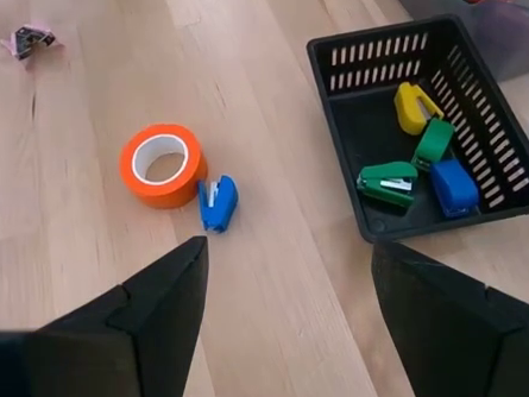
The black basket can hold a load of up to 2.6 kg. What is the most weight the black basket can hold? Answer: 2.6 kg
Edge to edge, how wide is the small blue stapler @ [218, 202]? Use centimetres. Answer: 2.7
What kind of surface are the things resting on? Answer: They are on a light-coloured wooden surface.
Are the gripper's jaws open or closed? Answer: Open
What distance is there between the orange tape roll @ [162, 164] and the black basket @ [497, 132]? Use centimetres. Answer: 23.8
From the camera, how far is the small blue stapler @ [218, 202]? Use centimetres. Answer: 27.1
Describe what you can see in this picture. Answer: A roll of orange tape and a small blue stapler lie on a light wooden surface, with a black basket to the right holding small yellow, green and blue staplers. The dark jaws of a gripper reach in from the bottom, and a small wrapped item sits at the upper left. Part of a translucent container shows at the upper right.
